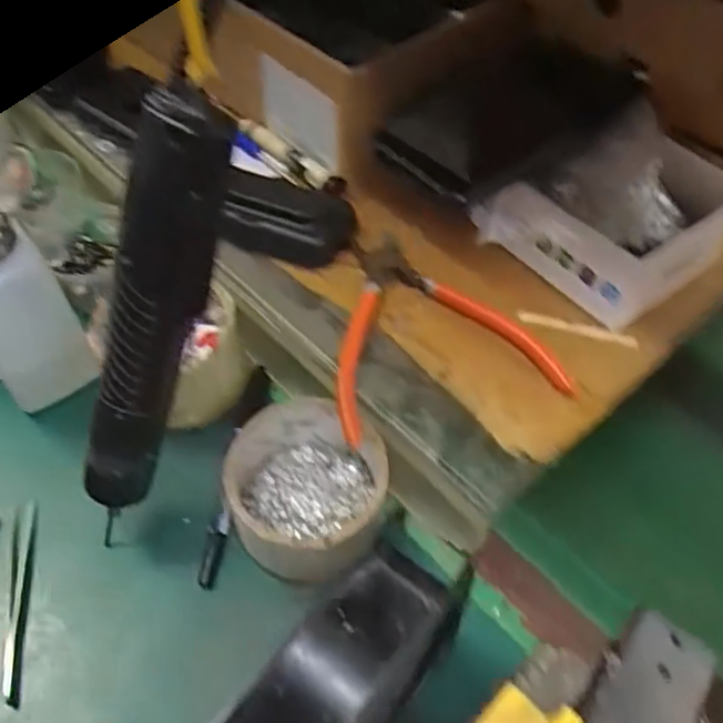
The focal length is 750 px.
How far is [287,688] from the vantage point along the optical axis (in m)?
0.260

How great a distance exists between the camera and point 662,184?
413 millimetres

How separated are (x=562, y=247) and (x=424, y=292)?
8.2 cm

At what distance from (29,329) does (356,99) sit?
0.227 meters

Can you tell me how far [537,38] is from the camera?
1.585 ft

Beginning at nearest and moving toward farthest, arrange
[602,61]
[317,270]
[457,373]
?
1. [457,373]
2. [317,270]
3. [602,61]

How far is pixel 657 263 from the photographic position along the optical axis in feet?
1.309

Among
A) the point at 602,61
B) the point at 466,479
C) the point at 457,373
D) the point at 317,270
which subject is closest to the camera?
the point at 466,479

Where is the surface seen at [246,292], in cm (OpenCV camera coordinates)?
(-6.7, -4.1, 43.8)

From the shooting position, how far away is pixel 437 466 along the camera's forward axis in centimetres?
37.3

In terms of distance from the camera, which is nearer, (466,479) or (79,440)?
(466,479)

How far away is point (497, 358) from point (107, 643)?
0.826ft

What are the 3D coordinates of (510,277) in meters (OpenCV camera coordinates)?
(0.088, -0.050, 0.444)

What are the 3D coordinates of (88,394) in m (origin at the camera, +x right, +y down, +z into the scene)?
(-0.166, 0.020, 0.456)

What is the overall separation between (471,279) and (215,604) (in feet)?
0.753

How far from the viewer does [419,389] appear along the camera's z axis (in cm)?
39.7

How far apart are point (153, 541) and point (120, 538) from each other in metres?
0.018

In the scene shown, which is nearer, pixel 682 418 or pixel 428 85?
pixel 682 418

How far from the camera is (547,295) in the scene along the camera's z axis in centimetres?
43.9

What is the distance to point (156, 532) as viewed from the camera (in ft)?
1.347

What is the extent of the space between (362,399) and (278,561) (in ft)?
0.314

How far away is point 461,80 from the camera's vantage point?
0.502 m

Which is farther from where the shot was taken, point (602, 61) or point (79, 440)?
point (602, 61)
